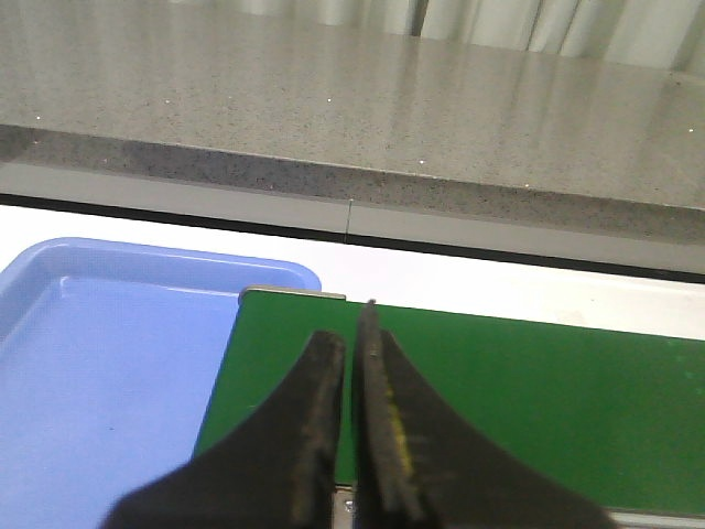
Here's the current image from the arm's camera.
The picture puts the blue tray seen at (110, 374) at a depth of 41.3 centimetres.
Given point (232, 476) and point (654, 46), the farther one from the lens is point (654, 46).
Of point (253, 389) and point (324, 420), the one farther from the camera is point (253, 389).
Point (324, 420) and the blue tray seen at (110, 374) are 38.4 centimetres apart.
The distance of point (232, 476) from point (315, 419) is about 1.9 centimetres.
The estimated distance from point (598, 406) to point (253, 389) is 22.1 centimetres.
